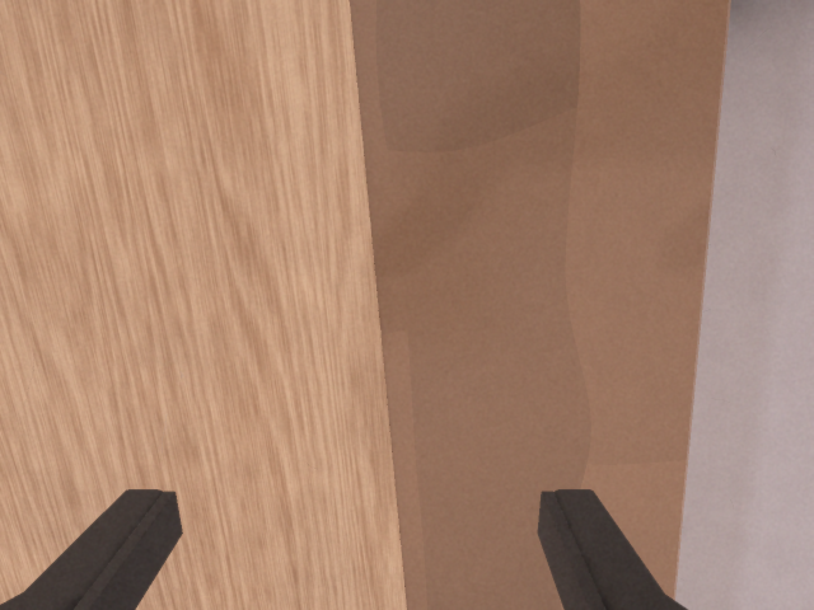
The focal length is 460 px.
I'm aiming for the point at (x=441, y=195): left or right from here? Right.
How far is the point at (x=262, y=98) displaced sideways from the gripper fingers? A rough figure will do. 3 cm left.
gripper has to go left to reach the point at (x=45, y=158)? Yes.
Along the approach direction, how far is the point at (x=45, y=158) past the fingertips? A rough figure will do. 6 cm.
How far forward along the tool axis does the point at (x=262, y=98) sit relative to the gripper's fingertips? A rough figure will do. 6 cm.
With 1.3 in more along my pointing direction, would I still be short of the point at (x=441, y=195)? Yes.
